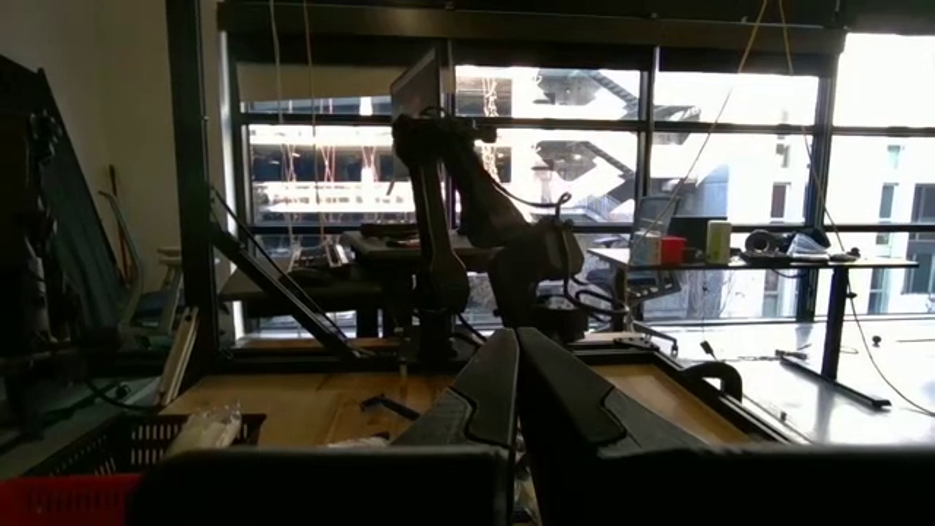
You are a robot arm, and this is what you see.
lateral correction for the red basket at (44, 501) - Left.
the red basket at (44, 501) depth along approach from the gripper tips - 17.1 centimetres.
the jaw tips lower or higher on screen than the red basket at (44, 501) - Higher.
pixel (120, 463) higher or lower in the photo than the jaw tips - Lower.
